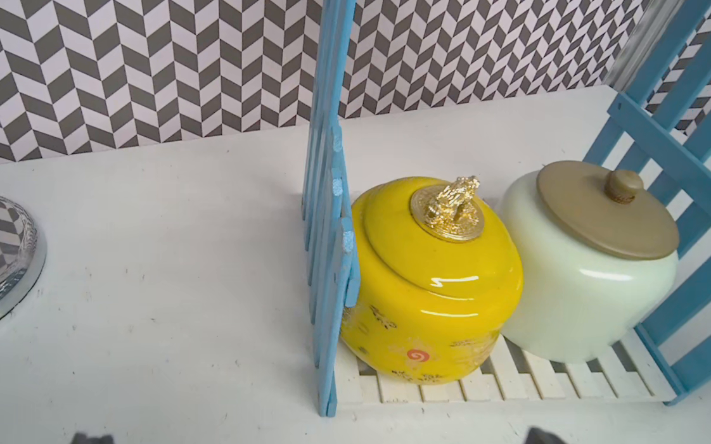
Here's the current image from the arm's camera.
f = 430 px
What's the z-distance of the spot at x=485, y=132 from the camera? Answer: 630 millimeters
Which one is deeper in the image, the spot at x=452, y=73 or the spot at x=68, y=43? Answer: The spot at x=452, y=73
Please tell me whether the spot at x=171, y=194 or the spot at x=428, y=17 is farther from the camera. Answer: The spot at x=428, y=17
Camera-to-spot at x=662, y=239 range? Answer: 322 millimeters
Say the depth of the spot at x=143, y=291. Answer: 340 millimeters
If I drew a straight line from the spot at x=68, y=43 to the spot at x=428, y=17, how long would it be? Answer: 426 millimeters
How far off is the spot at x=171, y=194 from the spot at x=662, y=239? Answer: 411 millimeters
